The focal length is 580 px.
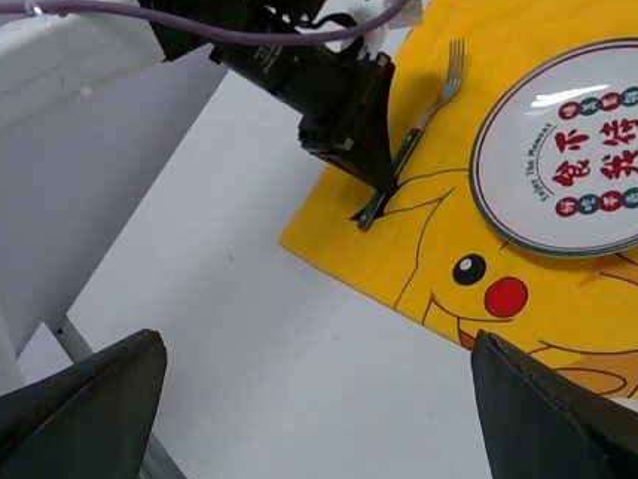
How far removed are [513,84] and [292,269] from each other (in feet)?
0.930

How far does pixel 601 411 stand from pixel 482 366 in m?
0.049

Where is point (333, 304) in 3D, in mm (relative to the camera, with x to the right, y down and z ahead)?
(15, 63, 566)

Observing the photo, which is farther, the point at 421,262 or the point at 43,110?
the point at 421,262

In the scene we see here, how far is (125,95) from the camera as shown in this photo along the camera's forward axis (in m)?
0.863

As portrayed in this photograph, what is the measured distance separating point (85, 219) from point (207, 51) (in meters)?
0.315

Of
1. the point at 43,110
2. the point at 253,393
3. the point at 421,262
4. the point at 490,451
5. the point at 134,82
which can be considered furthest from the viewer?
the point at 134,82

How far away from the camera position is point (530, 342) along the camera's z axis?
43.3 cm

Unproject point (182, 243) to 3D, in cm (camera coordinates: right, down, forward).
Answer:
(-17.7, 0.6, 76.6)

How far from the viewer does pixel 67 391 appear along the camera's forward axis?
99 mm

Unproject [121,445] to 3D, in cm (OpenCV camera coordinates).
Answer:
(-4.1, 4.3, 12.0)

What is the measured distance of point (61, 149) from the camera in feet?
2.722

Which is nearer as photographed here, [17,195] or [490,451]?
[490,451]

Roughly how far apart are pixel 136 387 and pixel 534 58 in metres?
0.529

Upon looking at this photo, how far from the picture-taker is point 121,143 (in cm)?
87.9

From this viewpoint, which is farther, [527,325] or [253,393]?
[253,393]

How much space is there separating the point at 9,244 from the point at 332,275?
1.658ft

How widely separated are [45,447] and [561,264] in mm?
425

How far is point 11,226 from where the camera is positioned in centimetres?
81.7

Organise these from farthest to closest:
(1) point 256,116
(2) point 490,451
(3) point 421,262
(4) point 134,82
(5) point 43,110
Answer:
(4) point 134,82
(1) point 256,116
(3) point 421,262
(5) point 43,110
(2) point 490,451

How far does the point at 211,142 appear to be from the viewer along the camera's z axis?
0.829 meters

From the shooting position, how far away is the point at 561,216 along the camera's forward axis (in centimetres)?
46.0

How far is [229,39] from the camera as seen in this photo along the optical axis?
0.429 m
